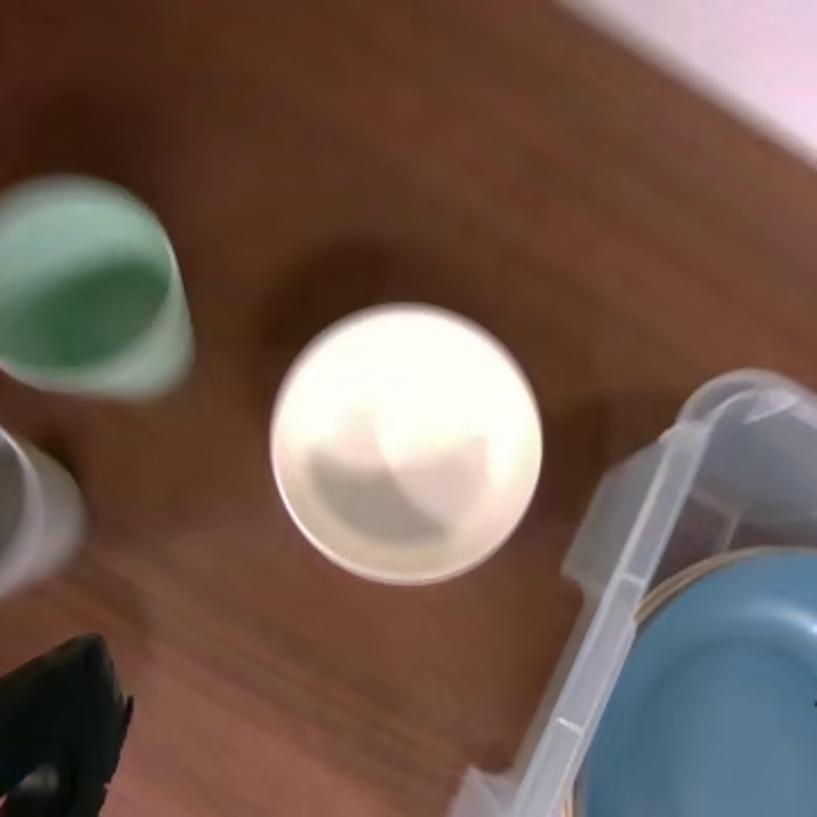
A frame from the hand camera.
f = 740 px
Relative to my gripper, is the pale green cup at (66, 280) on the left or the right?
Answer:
Easy: left.
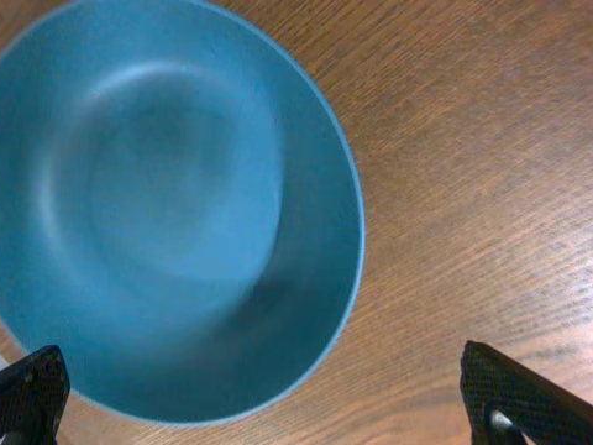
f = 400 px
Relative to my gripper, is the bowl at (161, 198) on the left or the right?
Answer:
Easy: left.
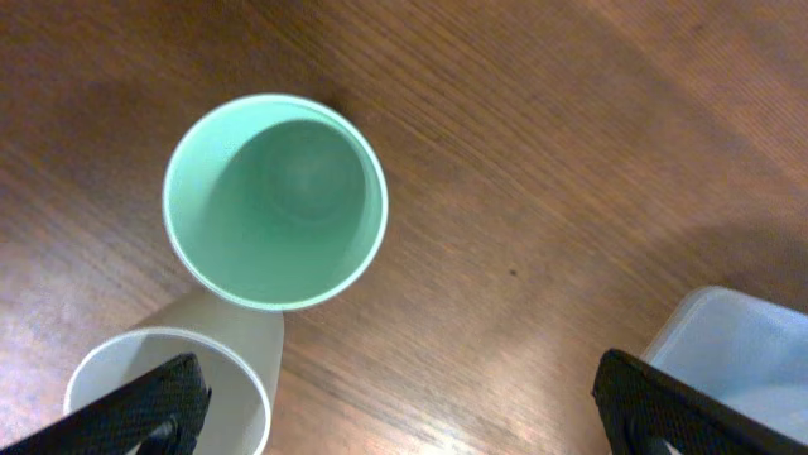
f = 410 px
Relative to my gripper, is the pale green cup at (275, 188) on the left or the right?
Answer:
Easy: left.
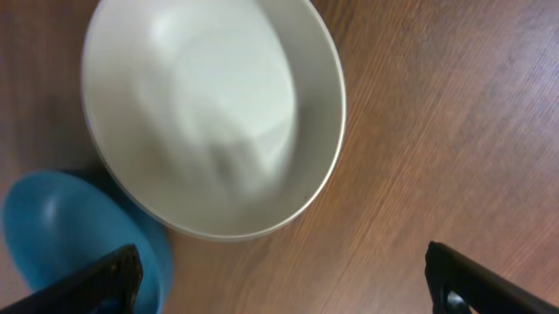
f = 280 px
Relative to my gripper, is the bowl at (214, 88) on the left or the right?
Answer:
Easy: left.
